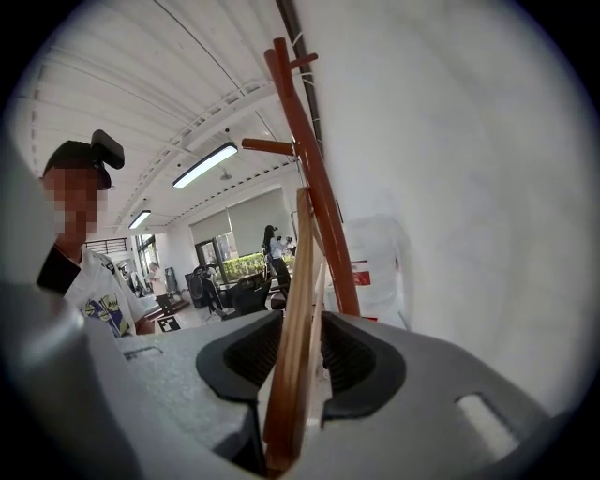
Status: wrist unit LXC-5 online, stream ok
Is the camera more than 200 cm away from point (227, 255)? Reply YES or NO. YES
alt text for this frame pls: Fisheye wrist view of a gripper at a reddish-brown wooden stand with pegs, with a person in a cap on the left.
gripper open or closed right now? It looks partly open, with wooden pieces between the black jaws.
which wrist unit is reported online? LXC-5
Would you say the rack pole near (313, 170) sits under 8 cm away from the camera? Reply YES or NO. NO
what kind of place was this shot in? An indoor office or workshop-like room
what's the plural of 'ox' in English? Oxen
Please report the distance between the lens and point (340, 243). Measure in centimetres. Approximately 17.7 cm
